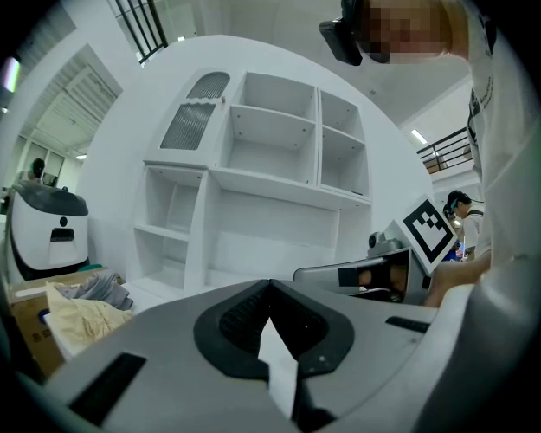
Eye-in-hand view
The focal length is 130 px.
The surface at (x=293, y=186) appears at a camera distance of 50.8 cm.
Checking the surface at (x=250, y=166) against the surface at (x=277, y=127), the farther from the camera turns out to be the surface at (x=250, y=166).
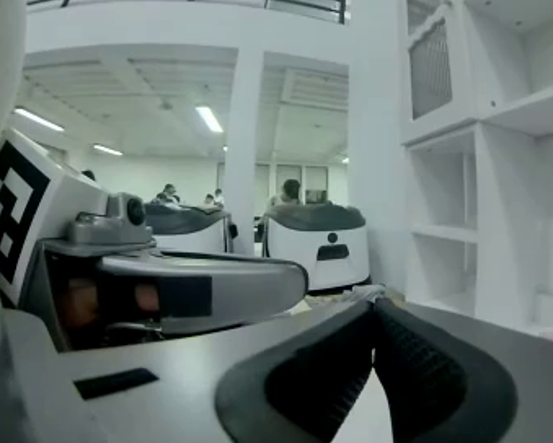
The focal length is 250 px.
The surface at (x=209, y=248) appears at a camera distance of 128.6 cm.
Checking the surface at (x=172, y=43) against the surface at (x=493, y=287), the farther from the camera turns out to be the surface at (x=172, y=43).
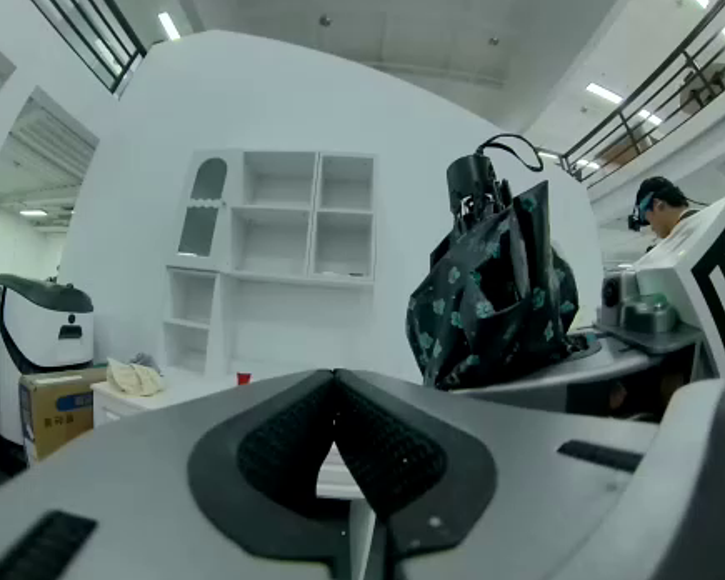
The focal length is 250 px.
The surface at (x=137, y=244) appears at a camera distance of 129.0 cm.
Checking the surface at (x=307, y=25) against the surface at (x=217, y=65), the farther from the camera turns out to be the surface at (x=307, y=25).
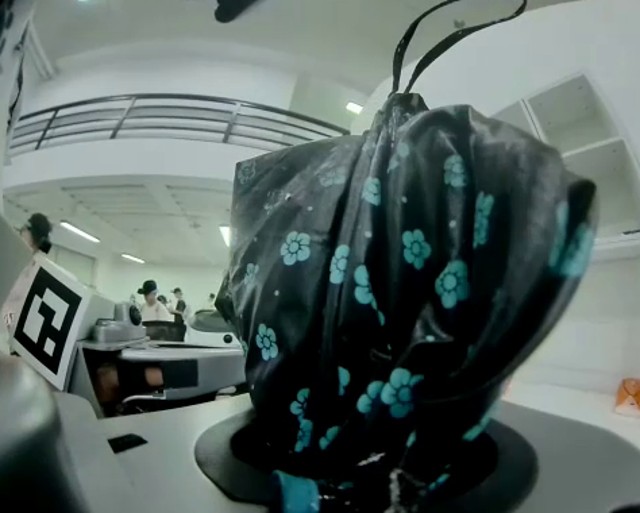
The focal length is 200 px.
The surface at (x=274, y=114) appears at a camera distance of 256.9 cm.
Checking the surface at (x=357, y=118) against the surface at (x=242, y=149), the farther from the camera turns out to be the surface at (x=357, y=118).
